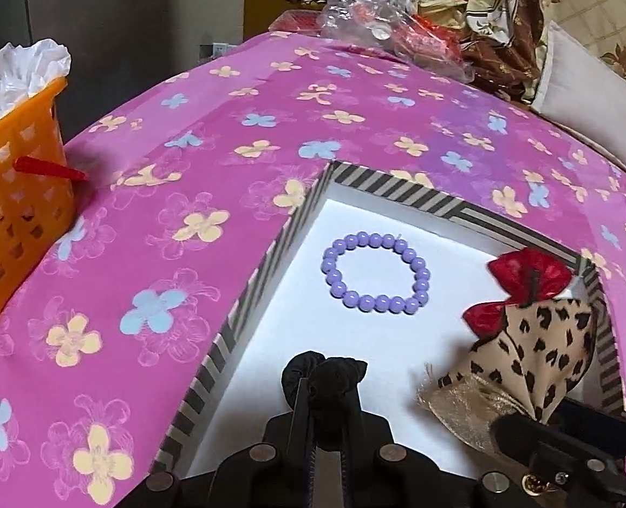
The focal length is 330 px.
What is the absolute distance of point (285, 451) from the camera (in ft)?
0.25

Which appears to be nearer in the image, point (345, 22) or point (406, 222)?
point (406, 222)

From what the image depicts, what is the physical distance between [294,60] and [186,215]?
380 millimetres

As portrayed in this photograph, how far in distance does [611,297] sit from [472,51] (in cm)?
75.0

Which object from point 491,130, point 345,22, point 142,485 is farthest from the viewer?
point 345,22

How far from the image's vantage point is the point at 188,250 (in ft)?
0.70

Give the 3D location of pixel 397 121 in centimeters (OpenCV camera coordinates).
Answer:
(10.1, -16.7, 38.0)

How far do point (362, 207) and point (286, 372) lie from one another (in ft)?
0.47

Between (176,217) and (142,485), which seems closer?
(142,485)

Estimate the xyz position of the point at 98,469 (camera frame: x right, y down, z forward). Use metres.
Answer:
(-0.112, 0.103, 0.115)

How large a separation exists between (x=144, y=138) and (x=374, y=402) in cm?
34.3

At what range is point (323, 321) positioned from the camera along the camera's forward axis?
0.18 meters

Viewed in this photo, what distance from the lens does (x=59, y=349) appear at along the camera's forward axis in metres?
0.16

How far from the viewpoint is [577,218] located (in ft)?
0.98

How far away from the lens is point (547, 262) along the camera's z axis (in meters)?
0.20

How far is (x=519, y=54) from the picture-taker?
0.65 meters

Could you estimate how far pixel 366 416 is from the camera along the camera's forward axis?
0.09 meters

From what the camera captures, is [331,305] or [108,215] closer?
[331,305]

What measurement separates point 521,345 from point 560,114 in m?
0.89

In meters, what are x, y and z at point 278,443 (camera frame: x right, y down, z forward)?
(-0.010, 0.051, 0.080)

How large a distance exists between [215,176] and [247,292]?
6.02 inches

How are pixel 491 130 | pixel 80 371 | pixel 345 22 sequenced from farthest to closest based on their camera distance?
1. pixel 345 22
2. pixel 491 130
3. pixel 80 371

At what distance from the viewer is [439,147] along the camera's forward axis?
0.35m
